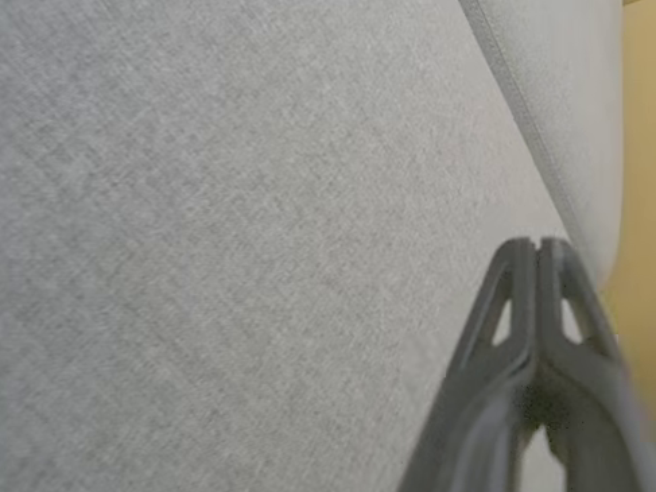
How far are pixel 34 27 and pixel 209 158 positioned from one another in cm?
5.1

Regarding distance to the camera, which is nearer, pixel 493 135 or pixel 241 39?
pixel 241 39

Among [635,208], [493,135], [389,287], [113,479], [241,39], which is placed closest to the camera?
[113,479]

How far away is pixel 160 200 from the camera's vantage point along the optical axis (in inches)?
7.19

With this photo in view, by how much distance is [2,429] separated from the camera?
149 millimetres

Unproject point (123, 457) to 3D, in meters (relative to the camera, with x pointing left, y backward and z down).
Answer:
(0.043, -0.166, 0.046)

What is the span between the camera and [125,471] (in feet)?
0.54

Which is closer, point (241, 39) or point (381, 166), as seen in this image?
point (241, 39)

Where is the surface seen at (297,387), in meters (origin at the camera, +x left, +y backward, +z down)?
(0.008, -0.206, 0.041)

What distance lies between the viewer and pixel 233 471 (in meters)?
0.19

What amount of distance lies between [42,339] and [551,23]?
1.984ft

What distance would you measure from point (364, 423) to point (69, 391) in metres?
0.10

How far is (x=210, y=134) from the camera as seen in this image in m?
0.20

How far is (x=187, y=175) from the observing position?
7.49 inches

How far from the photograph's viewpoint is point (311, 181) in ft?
0.75

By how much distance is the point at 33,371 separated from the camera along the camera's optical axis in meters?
0.15

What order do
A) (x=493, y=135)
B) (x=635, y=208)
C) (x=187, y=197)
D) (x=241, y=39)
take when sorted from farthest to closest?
(x=635, y=208) > (x=493, y=135) > (x=241, y=39) > (x=187, y=197)

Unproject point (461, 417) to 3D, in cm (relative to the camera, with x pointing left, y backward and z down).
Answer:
(-1.4, -7.0, 1.8)

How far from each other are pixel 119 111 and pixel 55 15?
2.5cm

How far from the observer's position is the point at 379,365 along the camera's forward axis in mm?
236

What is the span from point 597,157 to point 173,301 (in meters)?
0.64

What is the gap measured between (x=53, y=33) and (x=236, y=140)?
0.177 feet

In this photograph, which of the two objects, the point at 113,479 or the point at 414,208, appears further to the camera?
the point at 414,208
